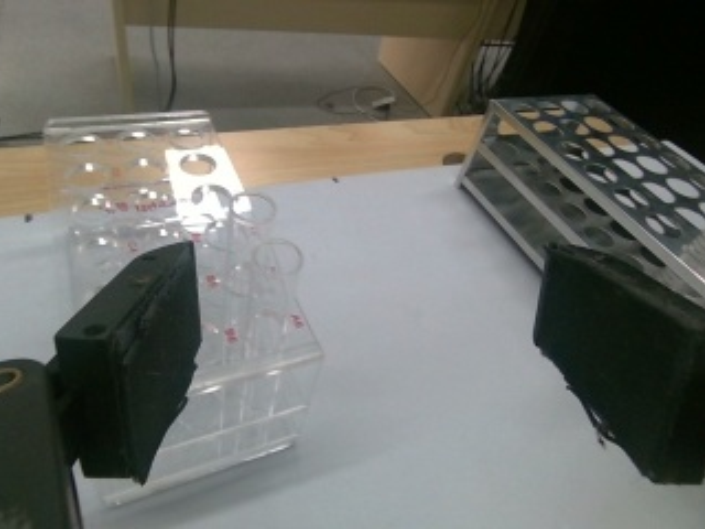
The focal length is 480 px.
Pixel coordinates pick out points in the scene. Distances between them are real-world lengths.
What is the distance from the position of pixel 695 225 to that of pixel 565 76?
4.100 ft

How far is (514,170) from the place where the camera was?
0.33 m

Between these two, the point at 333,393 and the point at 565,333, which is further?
the point at 333,393

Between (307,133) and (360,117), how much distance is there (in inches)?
57.96

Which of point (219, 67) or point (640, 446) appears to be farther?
point (219, 67)

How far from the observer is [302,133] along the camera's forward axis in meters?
0.43

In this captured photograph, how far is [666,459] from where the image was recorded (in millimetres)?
73

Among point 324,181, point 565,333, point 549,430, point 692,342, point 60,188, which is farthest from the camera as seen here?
point 324,181

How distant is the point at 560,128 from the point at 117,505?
0.32 m

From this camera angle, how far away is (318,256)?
0.29 metres

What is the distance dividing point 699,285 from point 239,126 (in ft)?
5.14

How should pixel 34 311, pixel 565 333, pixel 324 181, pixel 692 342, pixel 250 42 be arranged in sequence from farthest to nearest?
1. pixel 250 42
2. pixel 324 181
3. pixel 34 311
4. pixel 565 333
5. pixel 692 342

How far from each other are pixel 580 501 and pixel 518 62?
137.9 cm

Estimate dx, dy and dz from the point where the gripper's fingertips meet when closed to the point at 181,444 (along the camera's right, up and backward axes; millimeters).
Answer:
(-64, -58, -55)

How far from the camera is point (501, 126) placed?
1.114 ft

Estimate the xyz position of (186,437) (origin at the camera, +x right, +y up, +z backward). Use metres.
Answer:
(-0.060, -0.062, -0.168)

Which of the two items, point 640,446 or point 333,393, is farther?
point 333,393

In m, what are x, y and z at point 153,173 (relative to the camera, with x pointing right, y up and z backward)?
(-0.089, 0.041, -0.206)

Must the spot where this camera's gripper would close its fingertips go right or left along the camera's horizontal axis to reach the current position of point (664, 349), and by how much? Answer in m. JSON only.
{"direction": "right", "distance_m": 0.044}

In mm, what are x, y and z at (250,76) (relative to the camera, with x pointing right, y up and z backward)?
(-414, 757, -1893)

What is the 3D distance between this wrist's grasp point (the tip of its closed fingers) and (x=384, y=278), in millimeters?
180

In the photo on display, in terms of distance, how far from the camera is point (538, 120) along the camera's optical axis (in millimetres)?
323

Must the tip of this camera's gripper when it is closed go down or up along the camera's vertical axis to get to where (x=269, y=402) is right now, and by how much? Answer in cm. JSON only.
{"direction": "down", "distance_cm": 4.4}

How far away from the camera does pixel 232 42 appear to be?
208.0 centimetres

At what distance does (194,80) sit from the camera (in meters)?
1.78

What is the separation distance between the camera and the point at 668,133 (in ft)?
3.59

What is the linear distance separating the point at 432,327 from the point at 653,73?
1.14 m
